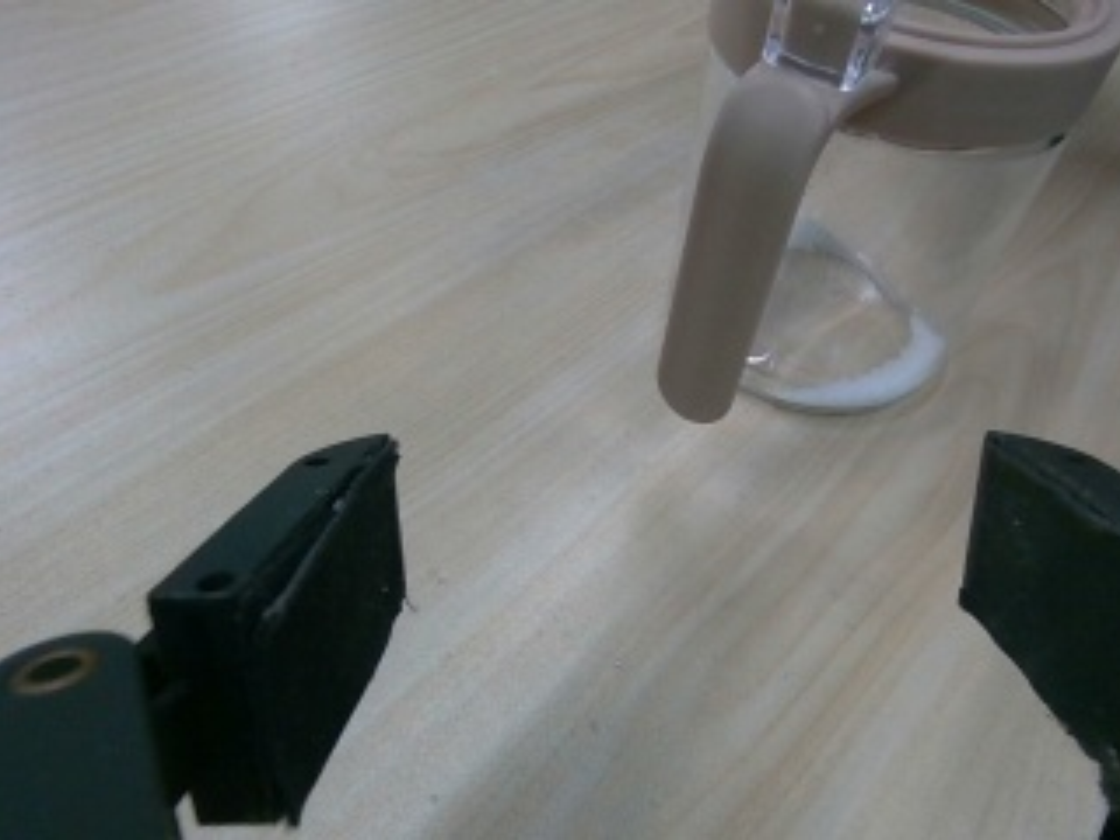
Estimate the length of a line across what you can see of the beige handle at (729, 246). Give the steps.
Real size ≈ 6.4 cm
Endpoints: (659, 383), (814, 82)
Apparent size = √((814 - 659)² + (383 - 82)²) = 339 px
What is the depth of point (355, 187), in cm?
23.8
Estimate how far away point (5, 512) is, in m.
0.154
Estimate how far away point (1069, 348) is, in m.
0.221
